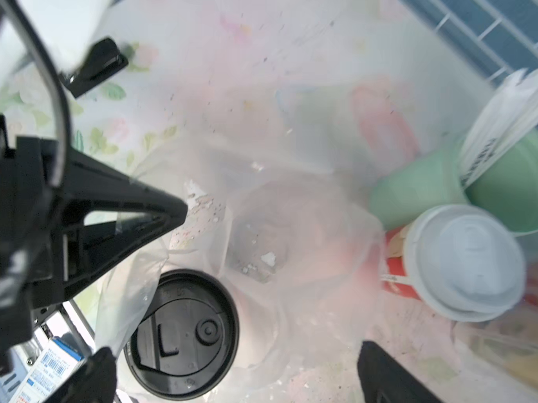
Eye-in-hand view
Which of the mint-green cup or the white lid would a wiper moving downward from the image's top border reach sooner?
Answer:
The mint-green cup.
Bucketing x into two bins where bin 0 is the right half, which does the white lid fall in, column 1 or column 0?
Answer:
Column 0.
In pixel coordinates where y counts downward from the top row, which of the mint-green cup or the white lid has the larger y value?
Answer:
The white lid.
If one sentence says the mint-green cup is not left of centre and another says the mint-green cup is not right of centre, which sentence is wrong, the second or the first?
Answer:
The second.
